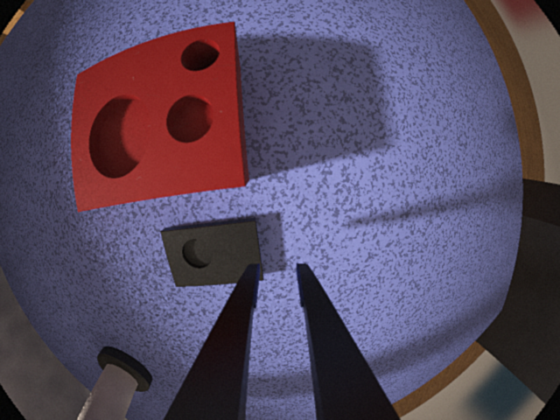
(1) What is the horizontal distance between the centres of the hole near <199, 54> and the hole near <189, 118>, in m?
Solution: 0.036 m
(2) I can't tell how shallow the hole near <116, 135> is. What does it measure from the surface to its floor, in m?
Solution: 0.011 m
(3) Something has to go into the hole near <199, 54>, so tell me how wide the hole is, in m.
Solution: 0.021 m
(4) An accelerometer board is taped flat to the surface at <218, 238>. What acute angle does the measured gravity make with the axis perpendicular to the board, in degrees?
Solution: 0 deg
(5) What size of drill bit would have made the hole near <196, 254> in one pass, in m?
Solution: 0.025 m
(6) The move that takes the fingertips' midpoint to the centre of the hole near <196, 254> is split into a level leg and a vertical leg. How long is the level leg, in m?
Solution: 0.060 m
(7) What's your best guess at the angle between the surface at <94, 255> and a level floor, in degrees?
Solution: 0 deg
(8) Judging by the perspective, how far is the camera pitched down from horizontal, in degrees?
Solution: 77 deg
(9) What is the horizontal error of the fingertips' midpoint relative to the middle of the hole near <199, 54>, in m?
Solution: 0.130 m
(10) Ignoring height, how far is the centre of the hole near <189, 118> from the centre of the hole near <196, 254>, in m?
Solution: 0.091 m
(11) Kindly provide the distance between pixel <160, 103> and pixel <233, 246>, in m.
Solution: 0.109 m
